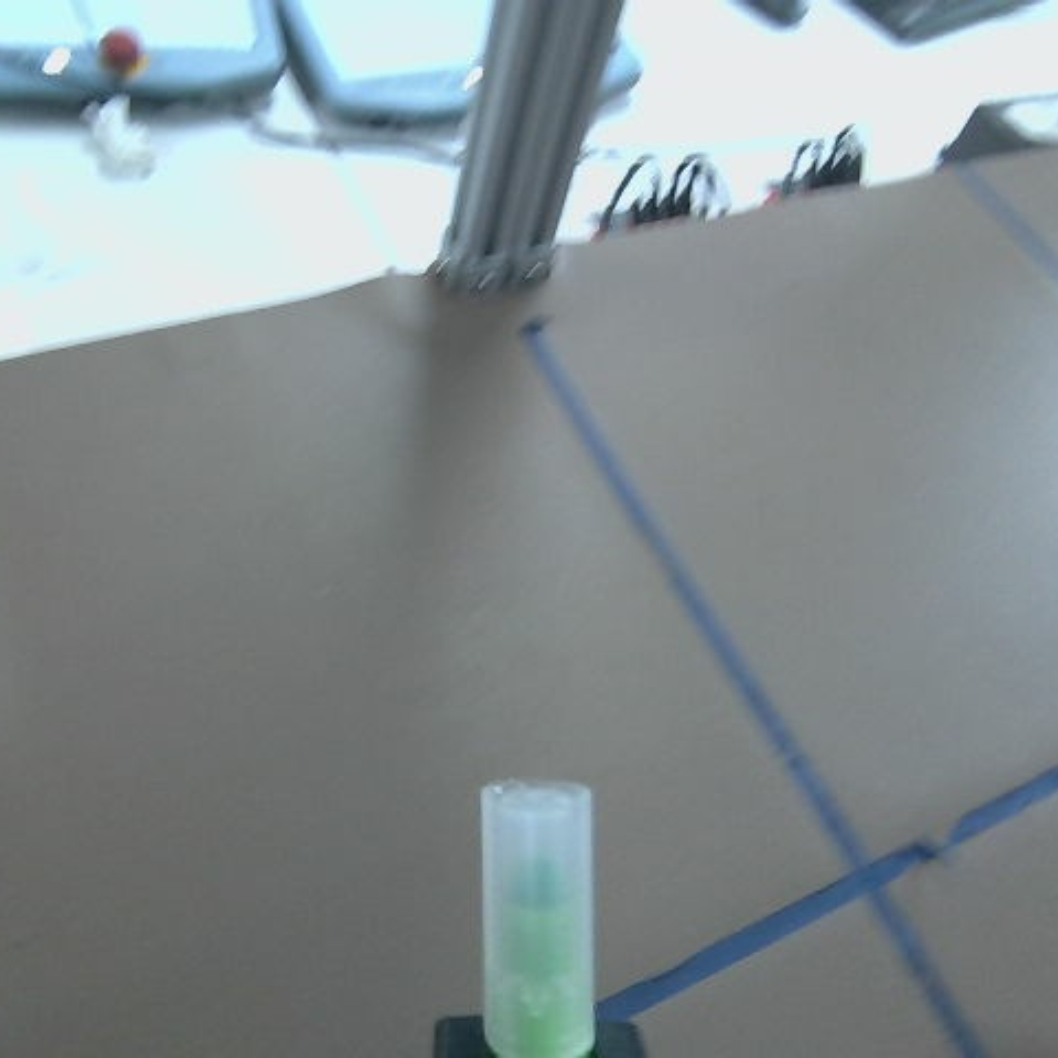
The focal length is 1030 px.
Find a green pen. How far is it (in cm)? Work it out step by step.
Pixel: (538, 860)
Edges: (484, 919), (592, 918)
Size in the image = √((592 - 484)² + (919 - 918)²) = 108 px
Real size ≈ 1.6 cm
Depth = focal length · real size / size in the image = 1030 · 1.6 / 108 = 15.3 cm
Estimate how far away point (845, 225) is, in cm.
66.6
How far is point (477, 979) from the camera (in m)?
0.382
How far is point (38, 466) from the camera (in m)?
0.476
